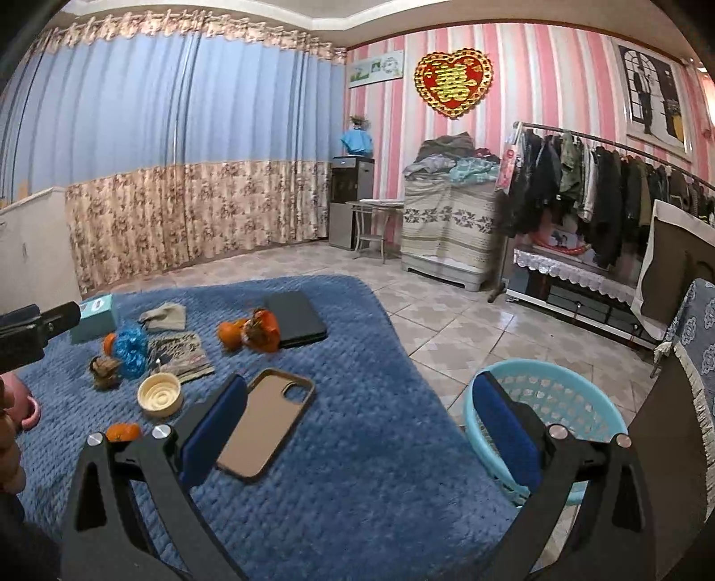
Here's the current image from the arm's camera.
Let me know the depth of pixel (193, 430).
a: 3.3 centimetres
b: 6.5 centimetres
b
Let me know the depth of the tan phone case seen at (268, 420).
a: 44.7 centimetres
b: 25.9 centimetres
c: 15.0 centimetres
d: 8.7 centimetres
b
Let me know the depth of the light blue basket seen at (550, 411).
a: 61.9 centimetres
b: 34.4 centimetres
b
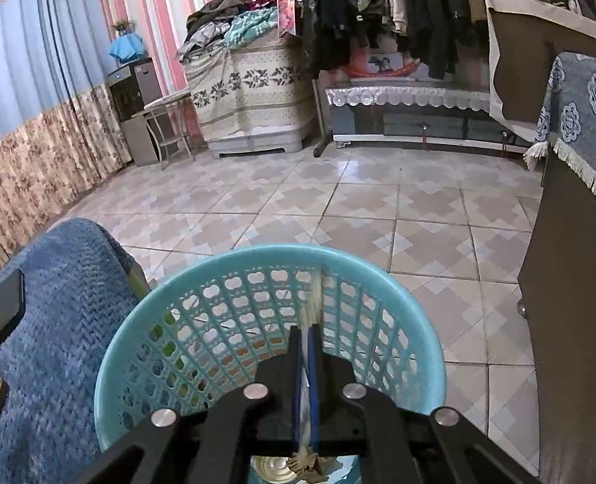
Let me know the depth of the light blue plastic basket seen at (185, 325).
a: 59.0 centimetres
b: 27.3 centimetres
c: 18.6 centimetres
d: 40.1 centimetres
b
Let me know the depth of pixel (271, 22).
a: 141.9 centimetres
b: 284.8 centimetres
a
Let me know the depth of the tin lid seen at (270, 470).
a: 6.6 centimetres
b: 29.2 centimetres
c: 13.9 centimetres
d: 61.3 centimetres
b
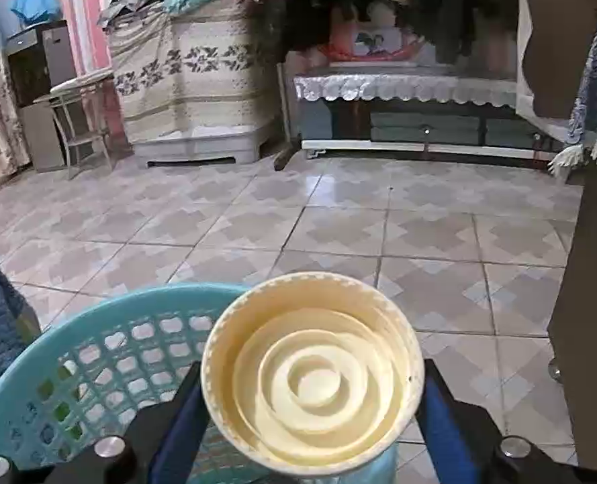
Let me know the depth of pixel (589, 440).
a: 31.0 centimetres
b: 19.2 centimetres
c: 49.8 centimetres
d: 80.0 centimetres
c
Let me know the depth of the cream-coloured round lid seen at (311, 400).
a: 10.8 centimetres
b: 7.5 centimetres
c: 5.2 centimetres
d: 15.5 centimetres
a
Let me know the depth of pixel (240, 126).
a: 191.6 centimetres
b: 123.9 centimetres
a
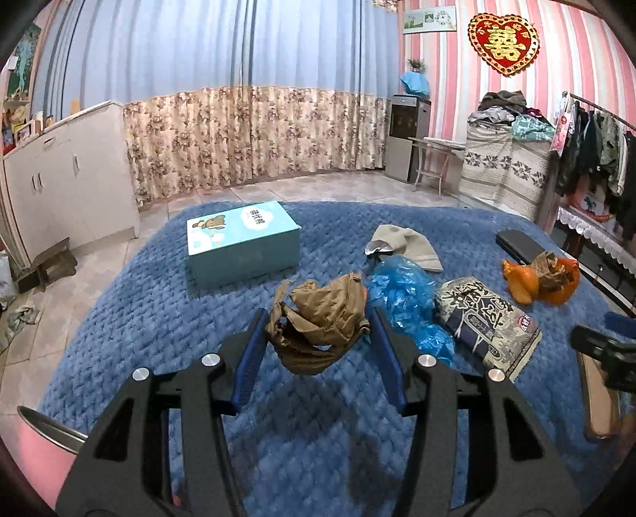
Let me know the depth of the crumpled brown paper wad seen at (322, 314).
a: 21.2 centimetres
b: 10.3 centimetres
b
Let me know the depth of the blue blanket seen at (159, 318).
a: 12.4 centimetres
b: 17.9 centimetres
b
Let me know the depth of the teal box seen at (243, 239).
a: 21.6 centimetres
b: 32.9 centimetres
a
